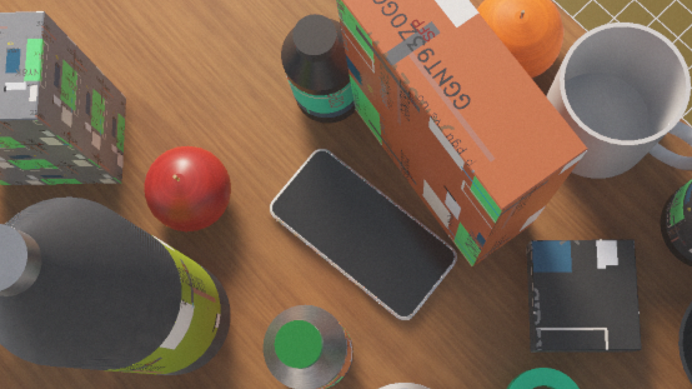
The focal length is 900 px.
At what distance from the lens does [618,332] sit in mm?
643

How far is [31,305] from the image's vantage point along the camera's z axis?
417mm

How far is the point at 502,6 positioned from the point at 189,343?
0.330 m

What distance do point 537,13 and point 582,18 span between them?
82.9 cm

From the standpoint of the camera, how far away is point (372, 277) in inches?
26.85

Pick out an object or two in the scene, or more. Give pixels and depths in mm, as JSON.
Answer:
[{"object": "bottle", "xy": [307, 348], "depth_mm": 562}, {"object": "box", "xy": [451, 101], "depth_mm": 487}, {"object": "mug", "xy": [626, 99], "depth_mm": 703}]

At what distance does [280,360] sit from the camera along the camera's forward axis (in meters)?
0.580

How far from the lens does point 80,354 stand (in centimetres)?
45.3

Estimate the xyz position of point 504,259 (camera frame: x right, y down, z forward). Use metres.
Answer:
(0.121, 0.050, 0.687)

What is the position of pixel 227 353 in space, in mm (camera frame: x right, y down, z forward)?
(-90, 121, 685)

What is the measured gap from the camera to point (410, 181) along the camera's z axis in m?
0.696

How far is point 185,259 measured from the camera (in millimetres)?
597

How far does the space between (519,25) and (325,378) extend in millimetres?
290

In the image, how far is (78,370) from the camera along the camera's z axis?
27.15 inches

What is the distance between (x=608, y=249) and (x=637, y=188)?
66 millimetres
